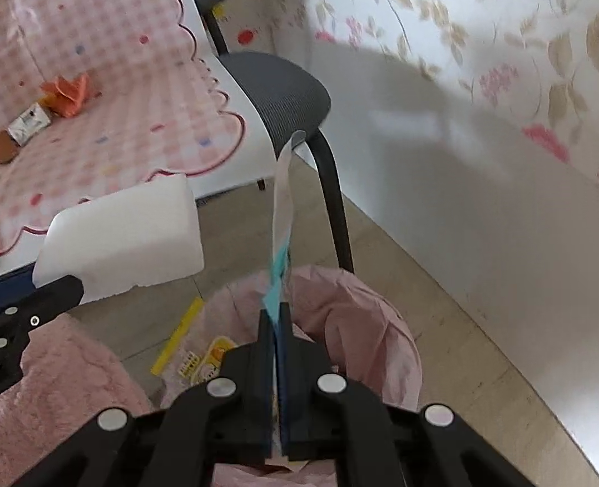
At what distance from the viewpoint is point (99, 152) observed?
1.012 ft

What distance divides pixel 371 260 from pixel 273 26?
0.65m

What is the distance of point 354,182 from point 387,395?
60.3 cm

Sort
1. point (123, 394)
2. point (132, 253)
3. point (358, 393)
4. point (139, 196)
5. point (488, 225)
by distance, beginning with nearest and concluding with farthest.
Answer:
point (358, 393) → point (132, 253) → point (139, 196) → point (123, 394) → point (488, 225)

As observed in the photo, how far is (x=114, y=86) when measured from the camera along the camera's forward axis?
1.609 ft

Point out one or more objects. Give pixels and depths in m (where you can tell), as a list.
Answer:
- foam block (125, 245): 0.161 m
- yellow packet (197, 362): 0.355 m
- flowered wall (548, 56)
- pink liner (359, 323): 0.403 m
- wrapper (283, 206)
- fluffy pink rug (64, 390): 0.186 m

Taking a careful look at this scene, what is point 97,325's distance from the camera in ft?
2.30

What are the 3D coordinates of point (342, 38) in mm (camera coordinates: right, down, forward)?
(93, -400, 584)

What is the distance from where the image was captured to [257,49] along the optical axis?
32.06 inches

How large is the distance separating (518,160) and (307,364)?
1.486ft

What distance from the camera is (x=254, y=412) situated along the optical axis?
71 mm

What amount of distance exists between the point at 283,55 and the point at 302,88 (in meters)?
0.58

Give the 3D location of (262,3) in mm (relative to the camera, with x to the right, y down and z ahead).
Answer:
(-83, -622, 730)

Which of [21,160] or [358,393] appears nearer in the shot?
[358,393]

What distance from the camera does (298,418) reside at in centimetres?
7.0

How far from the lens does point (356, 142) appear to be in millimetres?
742

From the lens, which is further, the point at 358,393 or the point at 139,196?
the point at 139,196

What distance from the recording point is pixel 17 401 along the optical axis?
0.510ft
